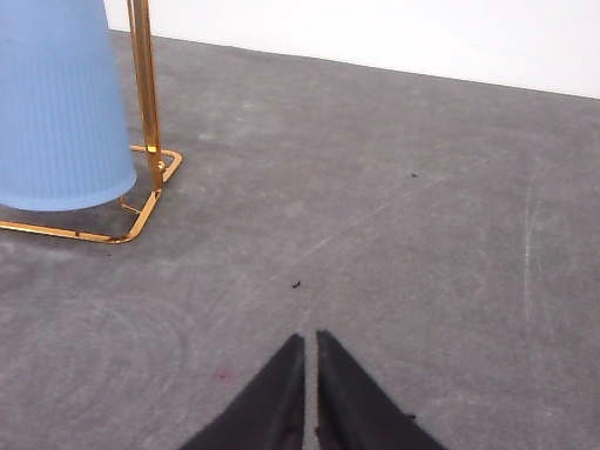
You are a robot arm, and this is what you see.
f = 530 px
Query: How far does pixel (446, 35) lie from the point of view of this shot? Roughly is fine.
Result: 66 cm
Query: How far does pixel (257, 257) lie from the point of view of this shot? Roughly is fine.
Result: 33 cm
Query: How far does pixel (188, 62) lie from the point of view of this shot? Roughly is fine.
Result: 64 cm
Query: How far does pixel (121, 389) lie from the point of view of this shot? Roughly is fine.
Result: 25 cm
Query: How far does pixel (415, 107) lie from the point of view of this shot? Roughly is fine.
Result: 58 cm
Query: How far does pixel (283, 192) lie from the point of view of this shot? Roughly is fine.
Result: 41 cm
